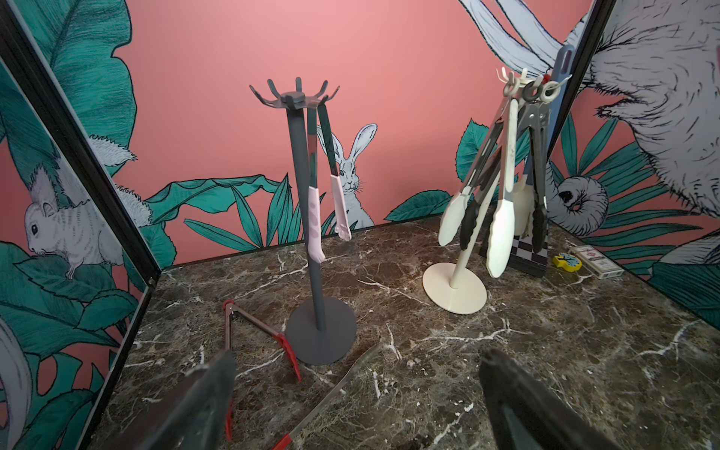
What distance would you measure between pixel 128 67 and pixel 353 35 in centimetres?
43.0

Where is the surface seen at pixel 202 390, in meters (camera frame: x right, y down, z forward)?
(-0.046, 0.049, 0.076)

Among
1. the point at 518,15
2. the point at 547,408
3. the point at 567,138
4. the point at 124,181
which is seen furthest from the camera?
the point at 567,138

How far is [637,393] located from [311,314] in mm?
570

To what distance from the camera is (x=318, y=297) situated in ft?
1.447

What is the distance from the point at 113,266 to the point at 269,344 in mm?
383

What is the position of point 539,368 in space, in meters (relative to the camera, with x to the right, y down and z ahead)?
(0.327, 0.247, 0.442)

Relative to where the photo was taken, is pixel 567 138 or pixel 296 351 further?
pixel 567 138

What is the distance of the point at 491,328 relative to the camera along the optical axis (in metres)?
0.503

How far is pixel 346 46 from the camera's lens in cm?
54.7

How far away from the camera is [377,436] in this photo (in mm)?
369

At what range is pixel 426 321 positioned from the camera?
1.691ft

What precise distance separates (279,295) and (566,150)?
0.941m

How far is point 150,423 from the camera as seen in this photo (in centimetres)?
6.2

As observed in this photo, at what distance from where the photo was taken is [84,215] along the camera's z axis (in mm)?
487

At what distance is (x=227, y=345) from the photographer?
459 millimetres

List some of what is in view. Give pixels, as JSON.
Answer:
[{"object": "checkerboard", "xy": [531, 257]}]

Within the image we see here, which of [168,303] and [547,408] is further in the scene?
[168,303]
